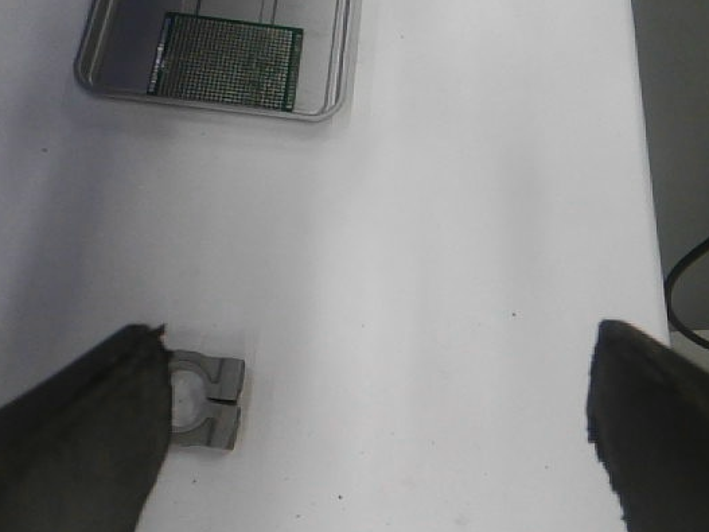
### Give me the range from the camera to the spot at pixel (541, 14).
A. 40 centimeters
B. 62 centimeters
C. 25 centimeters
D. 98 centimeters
A.

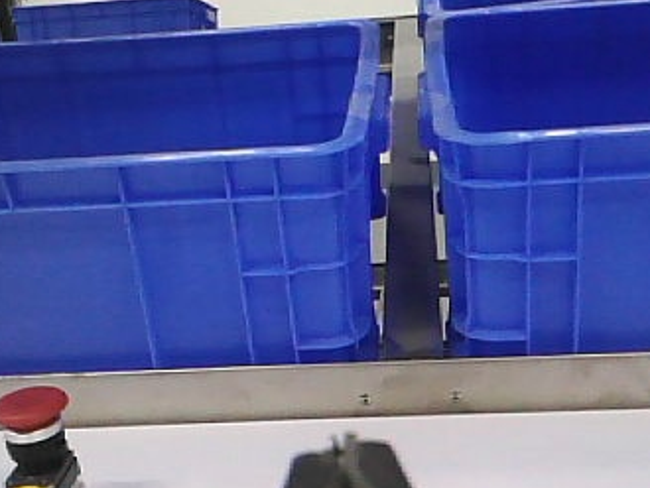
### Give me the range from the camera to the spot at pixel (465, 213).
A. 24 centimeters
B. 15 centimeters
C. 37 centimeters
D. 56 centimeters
D.

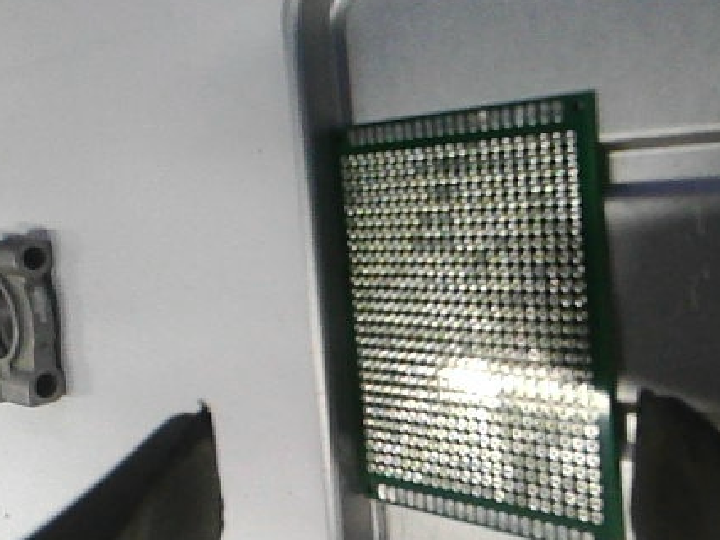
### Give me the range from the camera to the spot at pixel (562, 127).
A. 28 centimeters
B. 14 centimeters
B.

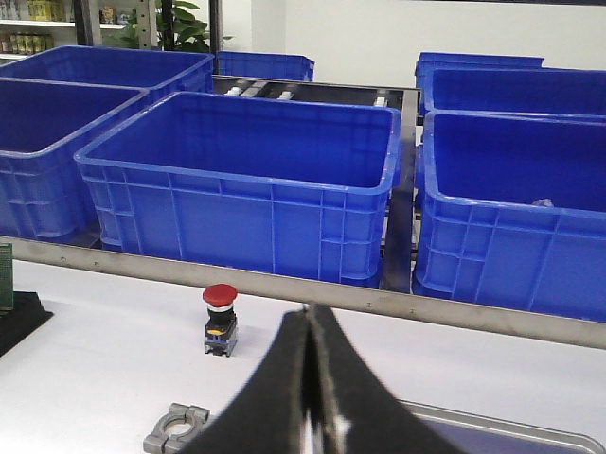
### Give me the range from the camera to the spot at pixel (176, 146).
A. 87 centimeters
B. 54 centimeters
A.

